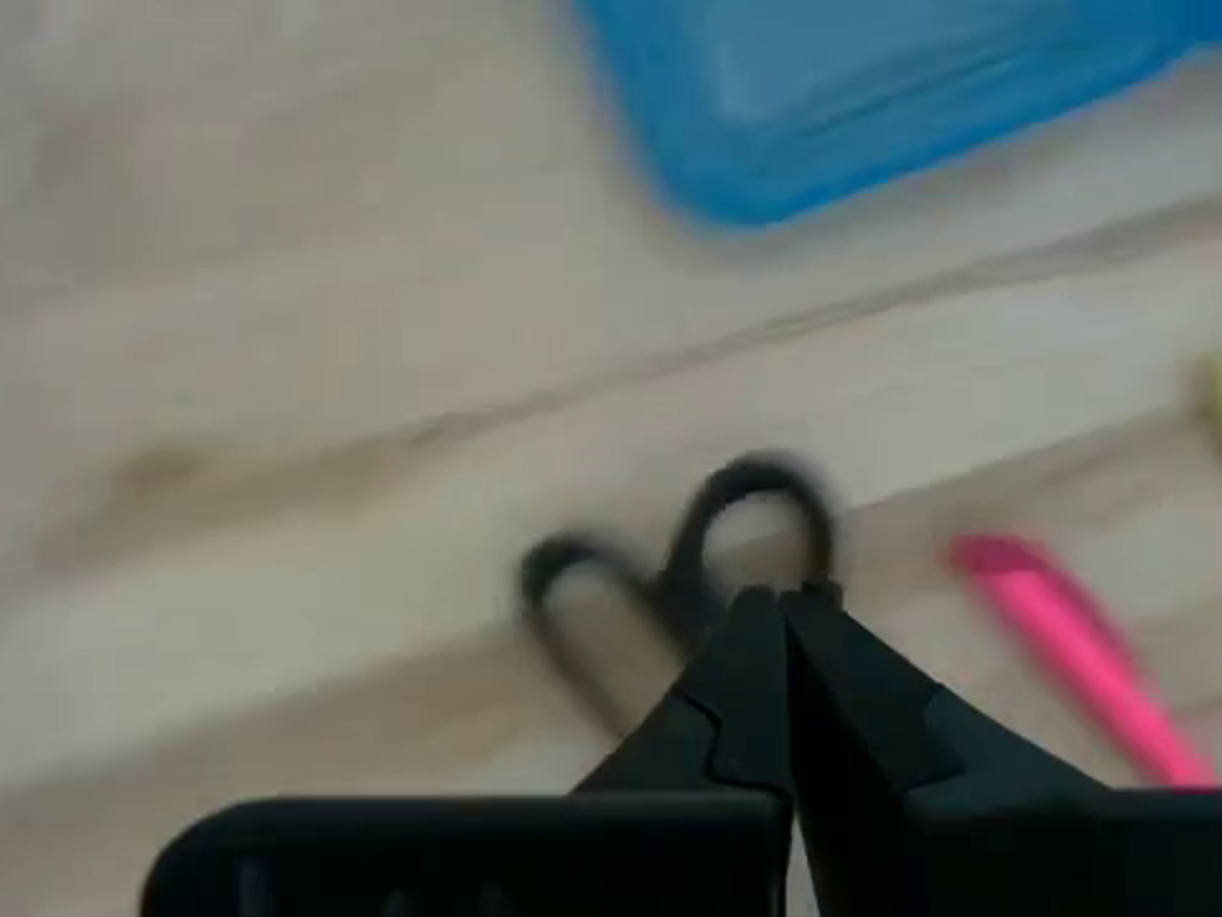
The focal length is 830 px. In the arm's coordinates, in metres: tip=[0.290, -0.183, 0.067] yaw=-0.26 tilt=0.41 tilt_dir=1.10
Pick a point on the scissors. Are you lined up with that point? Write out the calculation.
Scissors: pixel (683, 566)
Where the gripper would land: (711, 571)
Gap right in the image ~ -0.006 m
Gap up in the image ~ 0.002 m
Image right, in the arm's axes = (cos(yaw), sin(yaw)) = (cos(-0.26), sin(-0.26)) = (0.966, -0.257)
Image up, in the arm's axes = (-sin(yaw), cos(yaw)) = (0.257, 0.966)
Move = gap right * image right + gap up * image up = -0.006 * (0.966, -0.257) + 0.002 * (0.257, 0.966) = (-0.005, 0.003) m
Goal = tip + move = (0.290, -0.183) + (-0.005, 0.003) = (0.285, -0.180) m
Length of the move = sqrt((-0.005)**2 + 0.003**2) = 0.006 m
Lined up (within 0.02 m)? 0.006 < 0.02, so yes
